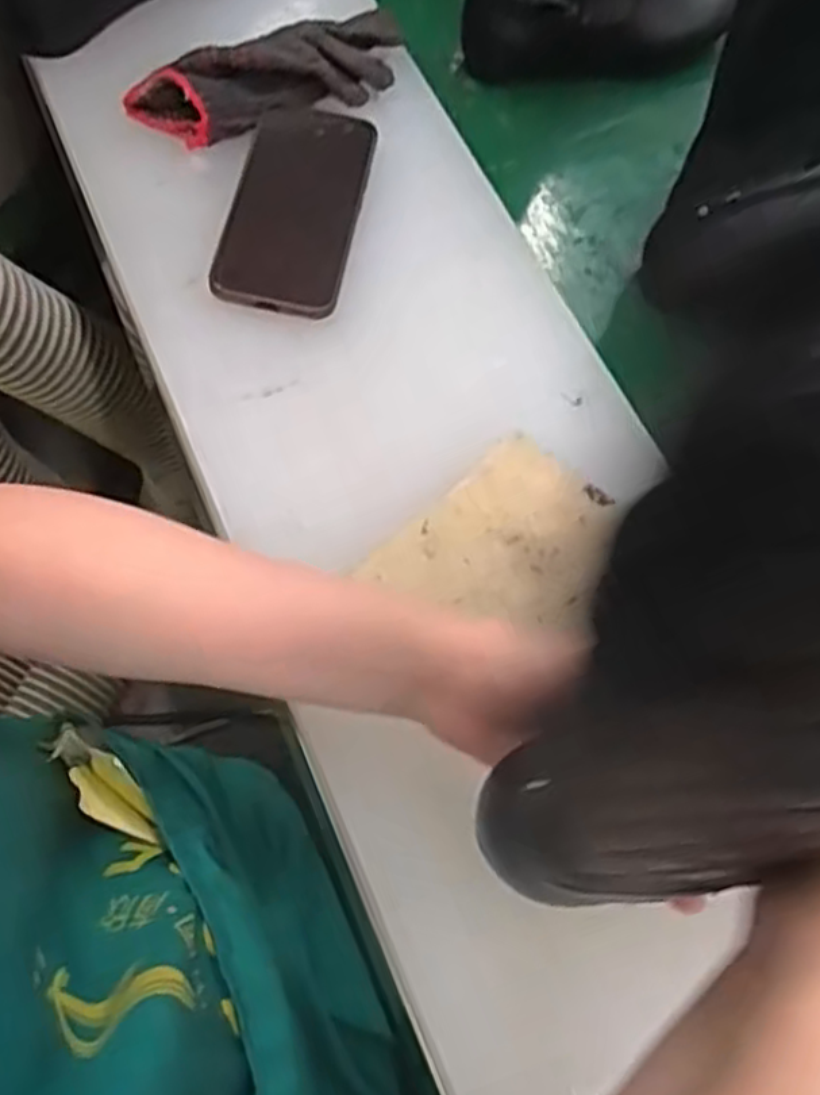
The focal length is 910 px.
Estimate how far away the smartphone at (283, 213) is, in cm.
56.4
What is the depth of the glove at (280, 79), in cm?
59.7
